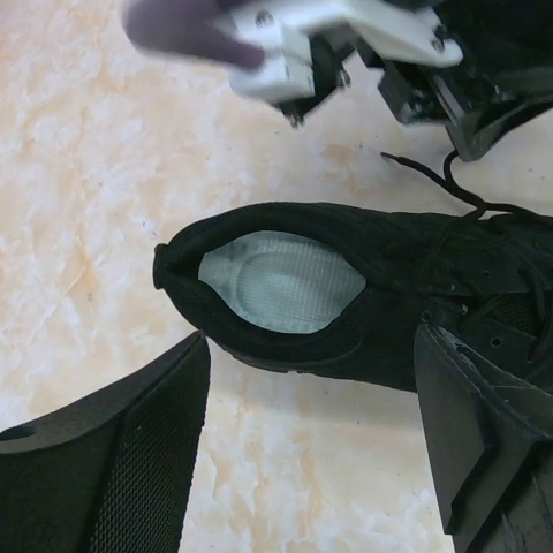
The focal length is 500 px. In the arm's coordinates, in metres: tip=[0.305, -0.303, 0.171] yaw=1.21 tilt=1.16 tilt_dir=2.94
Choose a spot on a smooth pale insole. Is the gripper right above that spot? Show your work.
Smooth pale insole: at (283, 281)
Spot straight below the gripper: (367, 360)
Gap right in the picture ~ -0.043 m
Gap up in the picture ~ 0.039 m
Picture right, in the arm's axes = (cos(yaw), sin(yaw)) = (cos(1.21), sin(1.21)) = (0.353, 0.936)
Picture up, in the arm's axes = (-sin(yaw), cos(yaw)) = (-0.936, 0.353)
Move = gap right * picture right + gap up * picture up = -0.043 * (0.353, 0.936) + 0.039 * (-0.936, 0.353) = (-0.052, -0.026) m
Target = tip + move = (0.305, -0.303) + (-0.052, -0.026) = (0.253, -0.329) m
Length of the move = sqrt((-0.052)**2 + (-0.026)**2) = 0.058 m
Lined up (within 0.02 m)? 0.058 >= 0.02, so no
